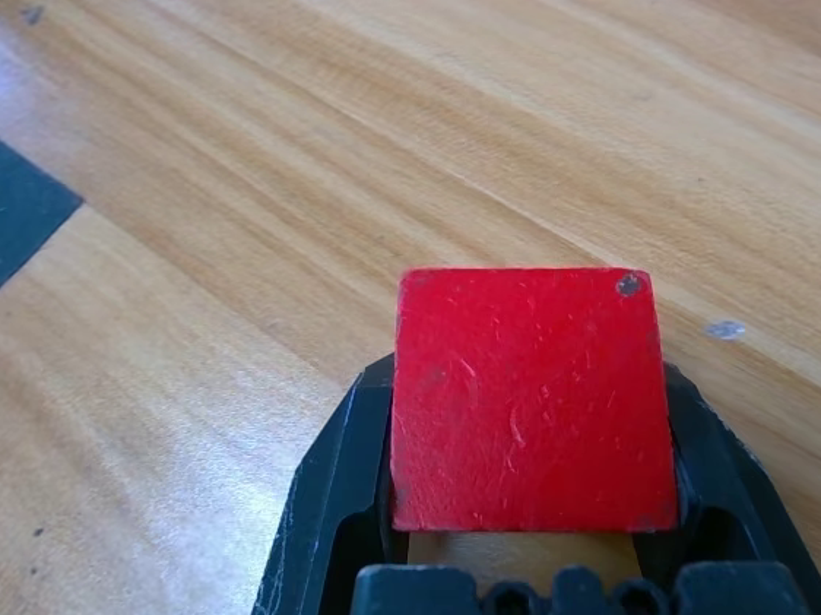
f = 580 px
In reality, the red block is 4.3 centimetres wide.
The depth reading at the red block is 9.0 centimetres.
